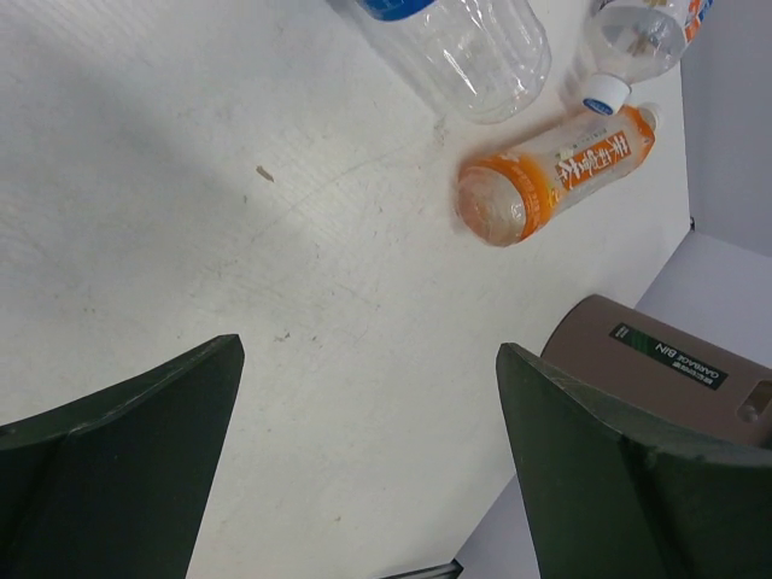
How far is the bottle at <510, 192> laterally from where the fingertips are? Round it. Answer in a sentence. The side-to-side move that centers the gripper on the bottle at <510, 192> is 9 cm to the right.
how far till the fingertips are even with the bottle at <510, 192>
Round it. Answer in a sentence. In the pointing direction, the distance still to close between the jaws and the bottle at <510, 192> is 17 cm.
